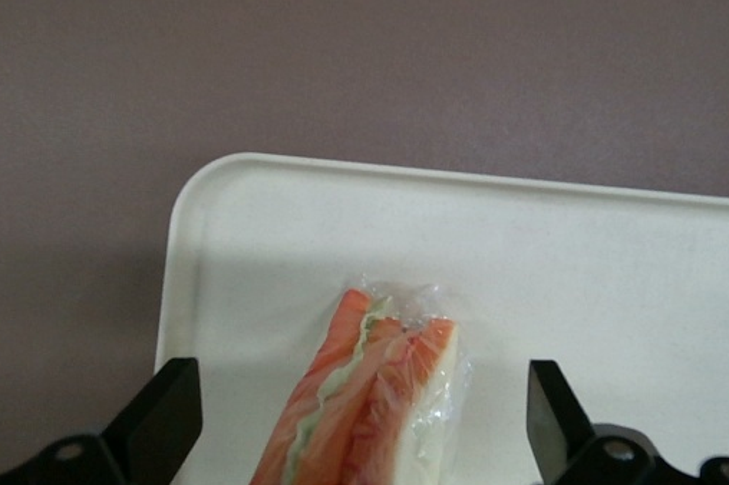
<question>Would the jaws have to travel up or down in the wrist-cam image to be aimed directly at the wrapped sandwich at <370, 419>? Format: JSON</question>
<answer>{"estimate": "down"}</answer>
